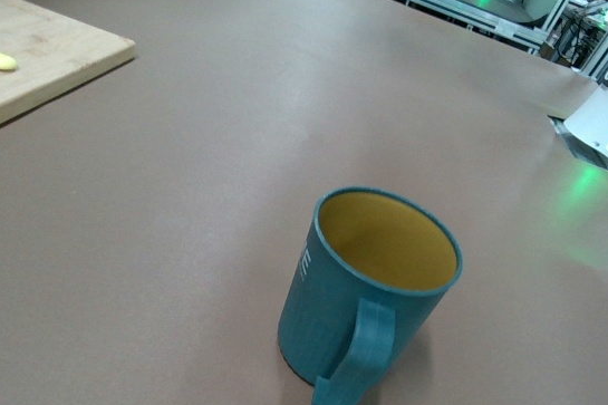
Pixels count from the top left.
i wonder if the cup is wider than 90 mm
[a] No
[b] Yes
a
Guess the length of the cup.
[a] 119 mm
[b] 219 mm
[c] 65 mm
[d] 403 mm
a
